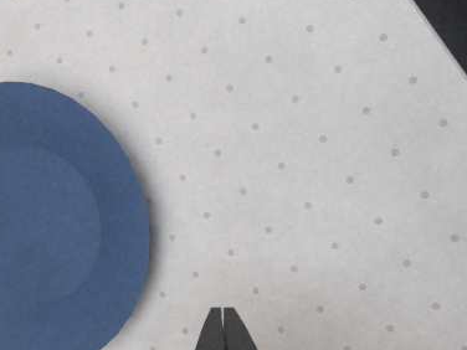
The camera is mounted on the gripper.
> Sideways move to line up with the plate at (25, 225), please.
left by 0.116 metres
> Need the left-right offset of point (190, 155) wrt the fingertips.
left by 0.013 metres
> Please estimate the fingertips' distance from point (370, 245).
0.100 metres
